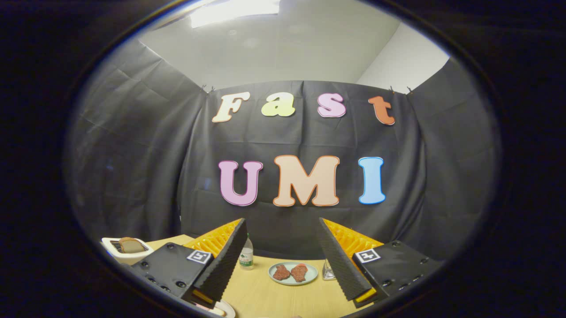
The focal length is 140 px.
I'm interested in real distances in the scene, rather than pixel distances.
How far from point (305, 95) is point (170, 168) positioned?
1.080 meters

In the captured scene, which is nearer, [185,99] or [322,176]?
[322,176]

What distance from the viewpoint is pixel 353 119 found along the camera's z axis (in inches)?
30.51

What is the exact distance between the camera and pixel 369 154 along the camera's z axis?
28.33 inches

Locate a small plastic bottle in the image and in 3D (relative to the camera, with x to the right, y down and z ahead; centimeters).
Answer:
(246, 254), at (-16.1, 40.8, 45.3)

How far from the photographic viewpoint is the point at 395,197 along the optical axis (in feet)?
2.028

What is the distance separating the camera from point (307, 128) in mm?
812

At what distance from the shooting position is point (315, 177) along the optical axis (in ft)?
2.446

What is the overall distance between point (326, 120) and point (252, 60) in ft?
4.896

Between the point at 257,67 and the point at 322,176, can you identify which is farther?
the point at 257,67

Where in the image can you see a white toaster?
(124, 249)

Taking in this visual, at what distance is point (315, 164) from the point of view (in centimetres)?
76.1

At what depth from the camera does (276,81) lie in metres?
0.931

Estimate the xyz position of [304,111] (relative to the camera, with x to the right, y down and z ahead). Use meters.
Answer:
(0.110, -0.378, 0.837)

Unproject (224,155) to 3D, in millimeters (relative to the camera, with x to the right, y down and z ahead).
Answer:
(-394, -68, 849)

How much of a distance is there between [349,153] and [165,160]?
1155 mm

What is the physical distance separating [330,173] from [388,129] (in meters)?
0.507

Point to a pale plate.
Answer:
(293,273)

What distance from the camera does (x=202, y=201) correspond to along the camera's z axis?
78.7 cm

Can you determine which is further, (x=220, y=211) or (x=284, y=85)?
(x=284, y=85)

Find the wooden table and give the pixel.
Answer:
(261,296)

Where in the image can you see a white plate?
(231,313)
